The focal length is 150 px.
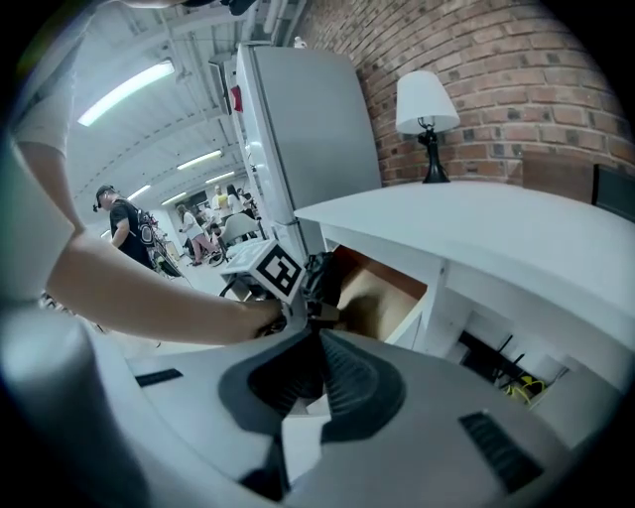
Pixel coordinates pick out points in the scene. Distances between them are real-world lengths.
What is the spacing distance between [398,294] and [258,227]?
1.679 meters

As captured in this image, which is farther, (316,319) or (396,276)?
(396,276)

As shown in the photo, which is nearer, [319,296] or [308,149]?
[319,296]

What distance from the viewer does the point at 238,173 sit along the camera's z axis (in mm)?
3913

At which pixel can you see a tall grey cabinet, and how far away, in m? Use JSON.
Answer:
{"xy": [308, 130], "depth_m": 0.487}

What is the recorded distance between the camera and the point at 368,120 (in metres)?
0.573

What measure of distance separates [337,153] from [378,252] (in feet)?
1.806

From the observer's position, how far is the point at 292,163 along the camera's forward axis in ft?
1.666

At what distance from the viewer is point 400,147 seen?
57.2cm

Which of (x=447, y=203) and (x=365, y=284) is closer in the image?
(x=447, y=203)

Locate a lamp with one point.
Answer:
[426,108]

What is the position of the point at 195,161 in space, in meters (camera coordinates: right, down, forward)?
(-3.139, -2.387, 2.810)

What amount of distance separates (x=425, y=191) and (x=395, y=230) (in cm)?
26.7

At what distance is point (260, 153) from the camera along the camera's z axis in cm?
52.7

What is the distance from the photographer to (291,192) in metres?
0.543

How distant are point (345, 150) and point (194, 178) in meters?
5.070

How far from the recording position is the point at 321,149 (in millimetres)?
535

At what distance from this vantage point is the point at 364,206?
0.257 meters

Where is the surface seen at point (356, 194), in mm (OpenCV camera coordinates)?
(119, -184, 438)
